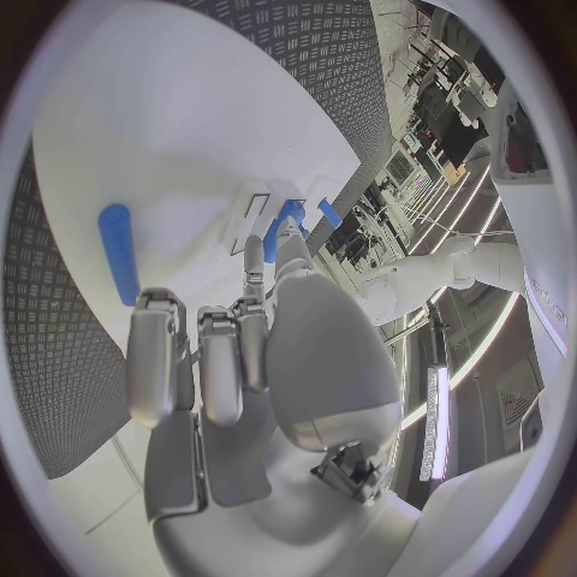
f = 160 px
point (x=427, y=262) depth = 0.302 meters
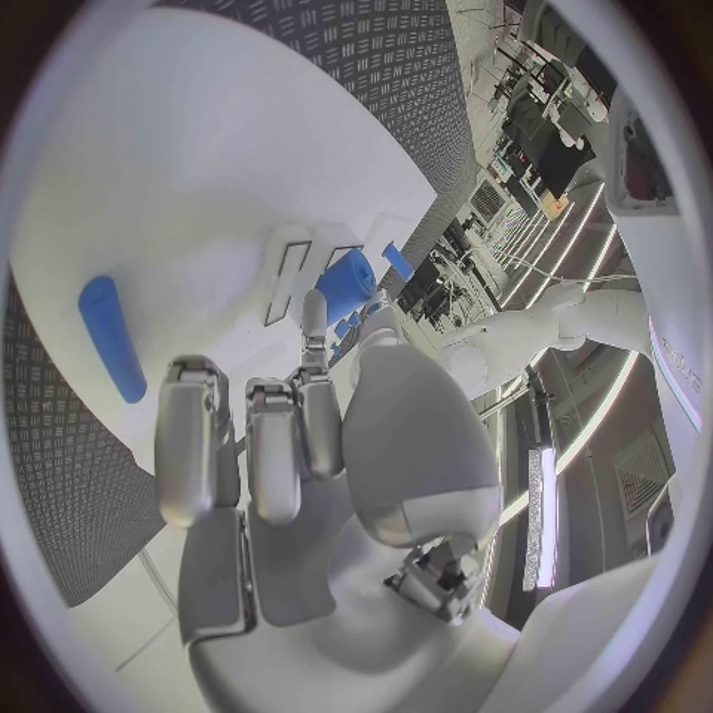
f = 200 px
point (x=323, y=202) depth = 0.106 meters
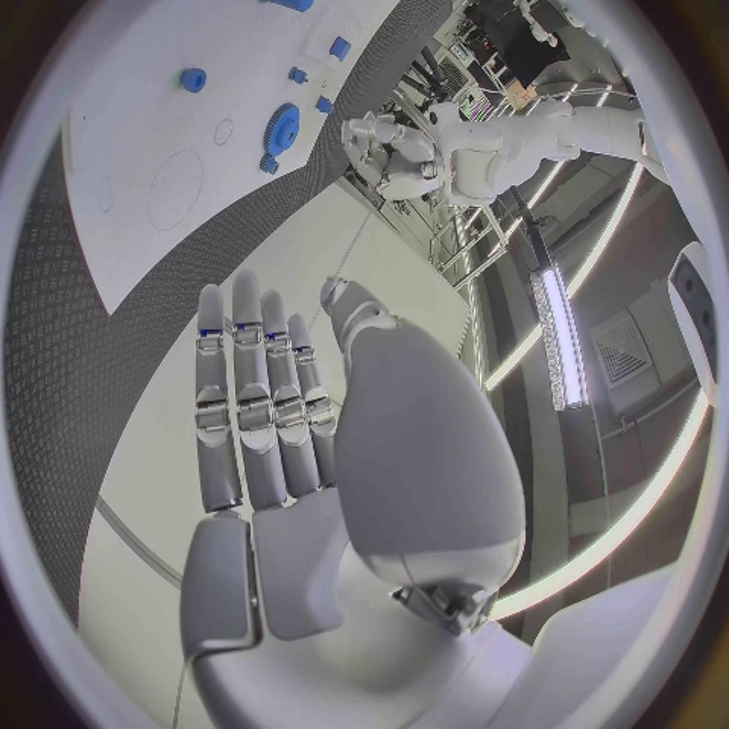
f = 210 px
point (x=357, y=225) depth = 1.001 meters
